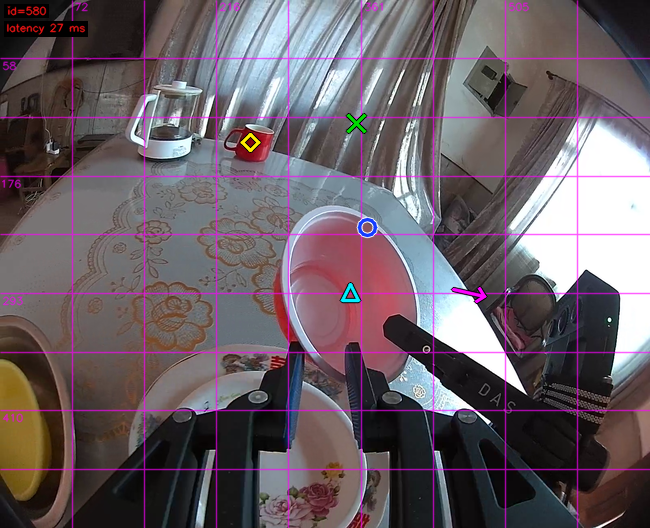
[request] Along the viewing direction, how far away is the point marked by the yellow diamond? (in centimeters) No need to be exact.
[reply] 53 centimeters
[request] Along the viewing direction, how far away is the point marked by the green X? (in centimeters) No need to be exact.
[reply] 146 centimeters
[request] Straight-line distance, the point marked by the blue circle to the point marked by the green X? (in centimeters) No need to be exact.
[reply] 167 centimeters
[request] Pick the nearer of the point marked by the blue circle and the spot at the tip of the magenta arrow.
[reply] The point marked by the blue circle
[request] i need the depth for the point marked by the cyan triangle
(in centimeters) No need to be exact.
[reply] 20 centimeters
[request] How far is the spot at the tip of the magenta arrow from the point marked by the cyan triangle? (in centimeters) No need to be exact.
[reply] 247 centimeters
